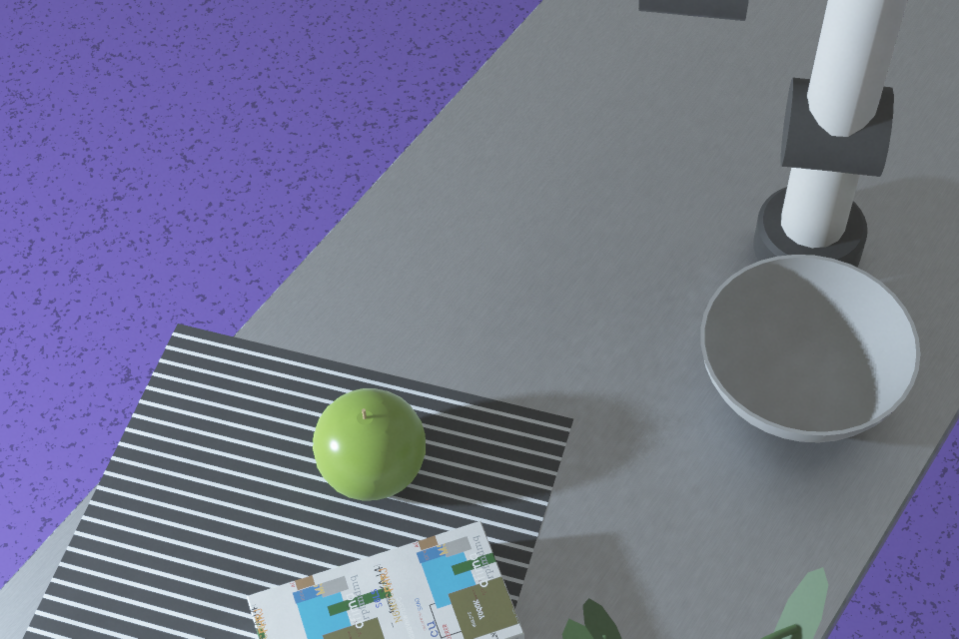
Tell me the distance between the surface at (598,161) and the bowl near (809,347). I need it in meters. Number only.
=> 0.25
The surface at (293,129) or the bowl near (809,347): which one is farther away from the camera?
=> surface at (293,129)
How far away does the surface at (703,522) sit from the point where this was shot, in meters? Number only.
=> 1.12
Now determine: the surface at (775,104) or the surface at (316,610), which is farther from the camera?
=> surface at (775,104)
